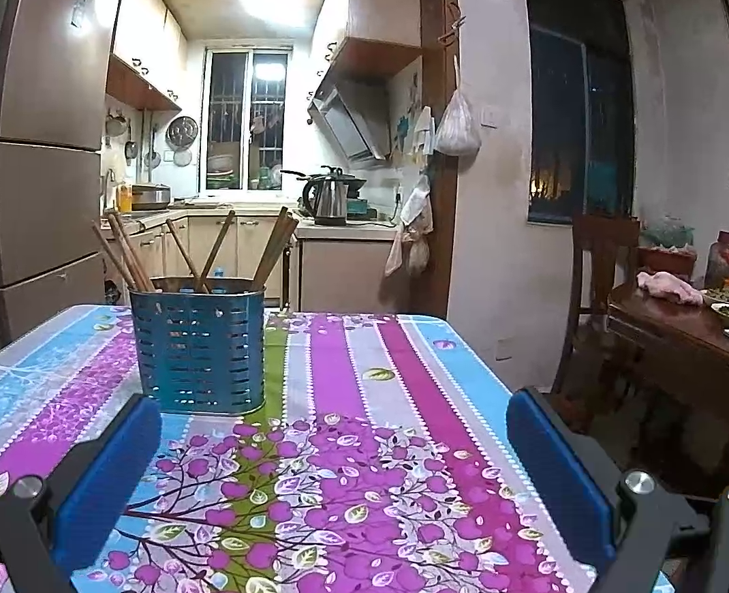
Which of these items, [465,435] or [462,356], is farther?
[462,356]

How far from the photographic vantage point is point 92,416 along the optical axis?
388 mm

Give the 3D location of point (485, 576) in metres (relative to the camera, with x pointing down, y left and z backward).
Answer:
(0.204, -0.092, -0.246)

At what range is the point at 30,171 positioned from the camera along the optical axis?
77.8 cm

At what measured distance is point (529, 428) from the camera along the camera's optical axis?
0.099 meters

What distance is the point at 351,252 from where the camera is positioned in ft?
6.051

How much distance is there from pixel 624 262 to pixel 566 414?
0.811 metres

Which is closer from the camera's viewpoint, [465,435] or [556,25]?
[465,435]

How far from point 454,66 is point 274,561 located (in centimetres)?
168.1

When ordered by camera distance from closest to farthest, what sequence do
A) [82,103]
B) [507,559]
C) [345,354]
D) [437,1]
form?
[507,559], [345,354], [82,103], [437,1]

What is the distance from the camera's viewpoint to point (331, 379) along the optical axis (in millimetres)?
550

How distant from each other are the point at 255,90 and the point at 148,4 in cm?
158.6

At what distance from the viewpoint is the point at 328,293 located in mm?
1878

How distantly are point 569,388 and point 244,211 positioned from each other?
2.567 m

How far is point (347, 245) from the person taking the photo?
6.011ft

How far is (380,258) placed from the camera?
1879mm

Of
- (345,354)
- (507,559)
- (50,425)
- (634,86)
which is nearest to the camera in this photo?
(507,559)

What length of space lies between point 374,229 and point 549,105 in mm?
1023

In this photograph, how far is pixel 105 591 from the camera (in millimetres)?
189

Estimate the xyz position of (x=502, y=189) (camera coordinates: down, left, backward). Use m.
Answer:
(-0.435, -0.576, -1.628)

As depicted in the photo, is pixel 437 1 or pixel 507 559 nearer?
pixel 507 559

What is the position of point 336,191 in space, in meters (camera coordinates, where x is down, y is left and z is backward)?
(-0.493, 0.127, -1.918)

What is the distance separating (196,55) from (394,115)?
2.159m
